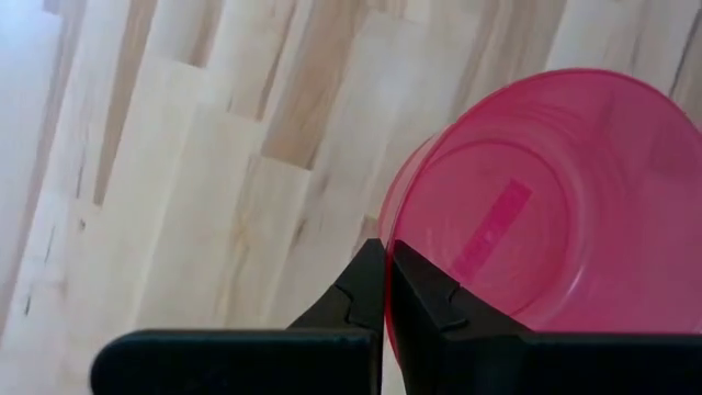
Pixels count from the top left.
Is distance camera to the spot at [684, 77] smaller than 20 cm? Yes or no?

no

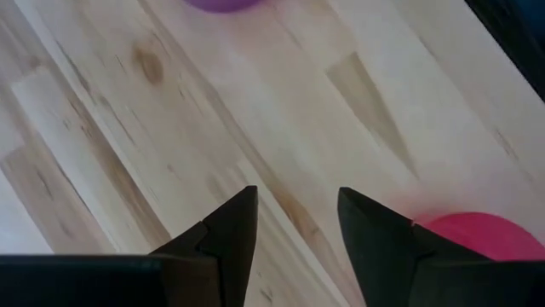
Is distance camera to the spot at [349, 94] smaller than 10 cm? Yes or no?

no

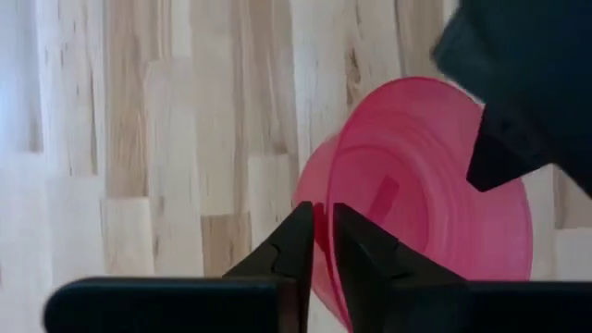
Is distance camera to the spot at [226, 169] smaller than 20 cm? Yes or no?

no

